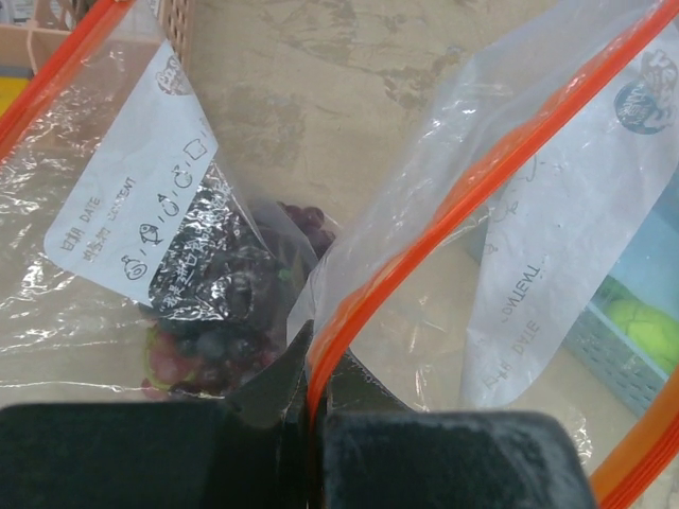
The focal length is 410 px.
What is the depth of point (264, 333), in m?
0.237
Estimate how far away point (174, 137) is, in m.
0.216
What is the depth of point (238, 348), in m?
0.234
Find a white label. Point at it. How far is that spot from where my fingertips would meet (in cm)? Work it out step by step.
Where the fingertips would meet: pixel (322, 327), depth ≈ 14.8 cm
White label: pixel (111, 232), depth ≈ 20.2 cm
Ahead = object depth - fingertip depth = 20.2 - 14.8 = 5.4 cm
Right of the fingertips ≈ -10.7 cm
Down from the fingertips ≈ -3.7 cm
Distance = √(ahead² + right² + down²) = √(5.4² + (-10.7)² + (-3.7)²) = 12.5 cm
